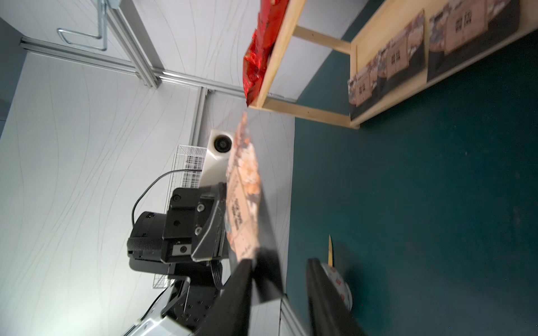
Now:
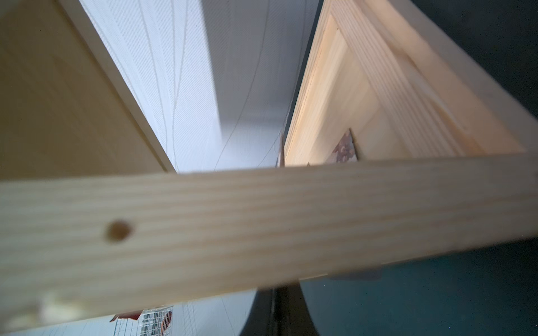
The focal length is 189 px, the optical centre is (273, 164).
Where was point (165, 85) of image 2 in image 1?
out of view
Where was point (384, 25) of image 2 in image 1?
out of view
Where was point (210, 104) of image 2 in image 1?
out of view
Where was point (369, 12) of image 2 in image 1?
out of view
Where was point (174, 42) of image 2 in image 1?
out of view
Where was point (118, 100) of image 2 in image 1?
out of view
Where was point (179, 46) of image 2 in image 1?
out of view
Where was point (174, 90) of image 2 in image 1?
out of view
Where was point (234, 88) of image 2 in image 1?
out of view
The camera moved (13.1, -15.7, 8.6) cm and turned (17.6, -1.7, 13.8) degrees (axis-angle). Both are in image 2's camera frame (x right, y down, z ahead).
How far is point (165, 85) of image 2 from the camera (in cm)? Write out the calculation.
Match in image 1: out of view, so can't triangulate
Estimated depth ≈ 31.8 cm
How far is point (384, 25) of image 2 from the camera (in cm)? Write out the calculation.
Match in image 1: out of view, so can't triangulate
Estimated depth ≈ 10.2 cm
